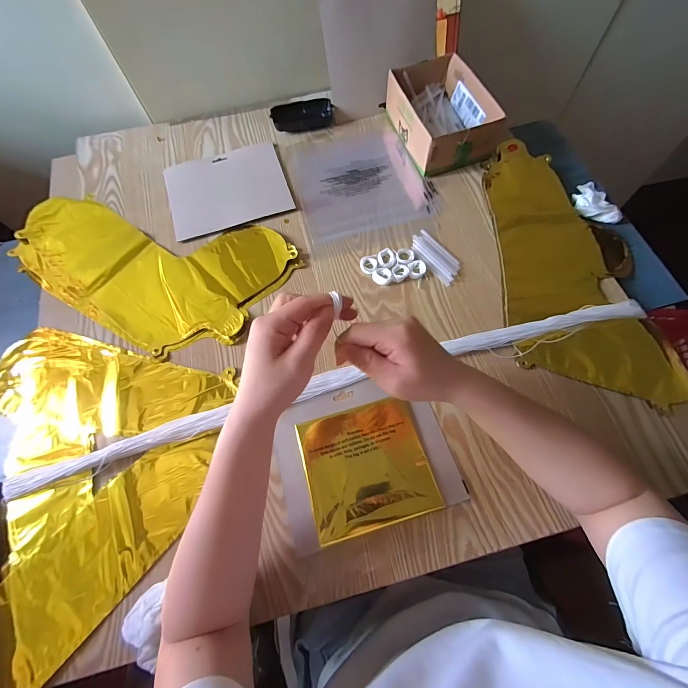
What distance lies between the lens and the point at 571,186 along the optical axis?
571 millimetres

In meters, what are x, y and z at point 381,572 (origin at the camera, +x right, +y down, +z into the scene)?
(0.039, 0.238, 0.357)

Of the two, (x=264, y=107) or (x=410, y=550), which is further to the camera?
(x=264, y=107)

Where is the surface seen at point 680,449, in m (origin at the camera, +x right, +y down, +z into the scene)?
(0.388, 0.121, 0.394)

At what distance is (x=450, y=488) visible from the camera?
0.38 m

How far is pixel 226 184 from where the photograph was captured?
59.6 centimetres

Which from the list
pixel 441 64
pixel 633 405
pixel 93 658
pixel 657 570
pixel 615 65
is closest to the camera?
pixel 657 570

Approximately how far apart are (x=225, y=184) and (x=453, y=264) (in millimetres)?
415

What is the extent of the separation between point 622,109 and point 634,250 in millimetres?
1189

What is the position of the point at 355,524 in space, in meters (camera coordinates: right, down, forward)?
(0.013, 0.196, 0.374)

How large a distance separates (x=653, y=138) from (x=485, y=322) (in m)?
1.39

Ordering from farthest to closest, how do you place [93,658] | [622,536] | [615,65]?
[615,65]
[93,658]
[622,536]

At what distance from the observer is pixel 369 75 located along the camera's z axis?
0.60m

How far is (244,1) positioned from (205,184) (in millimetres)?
302

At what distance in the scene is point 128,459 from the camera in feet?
1.40

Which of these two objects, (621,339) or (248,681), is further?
(621,339)

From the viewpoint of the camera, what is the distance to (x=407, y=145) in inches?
23.16

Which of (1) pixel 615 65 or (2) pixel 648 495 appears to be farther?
(1) pixel 615 65

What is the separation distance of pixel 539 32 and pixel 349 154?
1.641 ft

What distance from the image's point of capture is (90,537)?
0.38 metres

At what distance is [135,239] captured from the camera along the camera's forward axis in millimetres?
547

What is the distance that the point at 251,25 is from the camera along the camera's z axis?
0.58m

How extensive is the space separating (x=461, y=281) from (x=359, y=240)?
0.543ft
